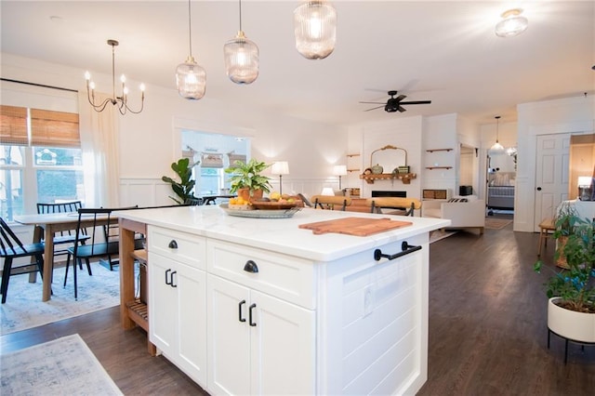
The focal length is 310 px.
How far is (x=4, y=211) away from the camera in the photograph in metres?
3.93

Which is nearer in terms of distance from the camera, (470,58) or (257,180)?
(257,180)

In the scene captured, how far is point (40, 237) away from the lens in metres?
3.42

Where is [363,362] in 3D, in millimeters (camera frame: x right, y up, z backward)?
(262, -656, -1235)

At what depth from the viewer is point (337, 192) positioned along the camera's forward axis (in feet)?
27.4

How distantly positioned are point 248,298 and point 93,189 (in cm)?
428

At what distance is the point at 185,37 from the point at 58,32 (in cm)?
129

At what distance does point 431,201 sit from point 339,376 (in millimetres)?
6700

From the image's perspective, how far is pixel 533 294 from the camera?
302 centimetres

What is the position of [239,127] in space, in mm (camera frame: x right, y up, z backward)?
(-1193, 1441, -6340)

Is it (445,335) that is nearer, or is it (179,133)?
(445,335)

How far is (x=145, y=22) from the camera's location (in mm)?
3051

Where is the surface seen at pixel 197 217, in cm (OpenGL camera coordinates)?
(-63, -12, -194)

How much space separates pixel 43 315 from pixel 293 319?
2658 mm

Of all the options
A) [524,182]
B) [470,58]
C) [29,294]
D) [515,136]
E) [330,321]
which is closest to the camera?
[330,321]

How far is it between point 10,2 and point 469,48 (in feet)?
15.4

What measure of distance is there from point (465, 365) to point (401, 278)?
3.06ft

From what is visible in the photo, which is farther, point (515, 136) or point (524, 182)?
point (515, 136)

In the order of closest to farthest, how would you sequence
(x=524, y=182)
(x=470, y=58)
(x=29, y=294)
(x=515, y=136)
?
(x=29, y=294) < (x=470, y=58) < (x=524, y=182) < (x=515, y=136)

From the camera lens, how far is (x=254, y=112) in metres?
6.66

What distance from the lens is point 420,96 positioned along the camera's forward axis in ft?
19.3

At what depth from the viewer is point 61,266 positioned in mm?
4078

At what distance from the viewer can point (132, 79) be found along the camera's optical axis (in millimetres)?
4738
